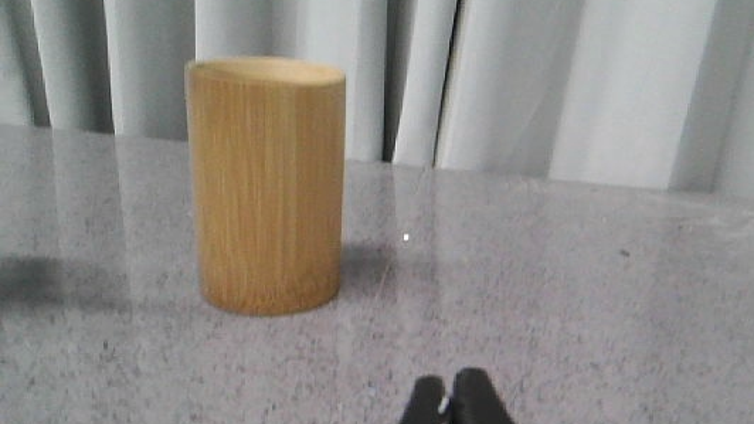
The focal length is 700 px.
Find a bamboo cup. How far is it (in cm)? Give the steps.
Position in the image: (265, 115)
Edge pixels: (193, 185), (342, 185)
Size in pixels = 342 - 193 = 149 px
Physical size: about 7.7 cm
Distance = focal length * physical size / size in pixels = 700 * 7.7 / 149 = 36.2 cm
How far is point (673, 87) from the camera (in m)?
0.670
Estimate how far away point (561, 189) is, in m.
0.663
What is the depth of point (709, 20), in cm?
63.9
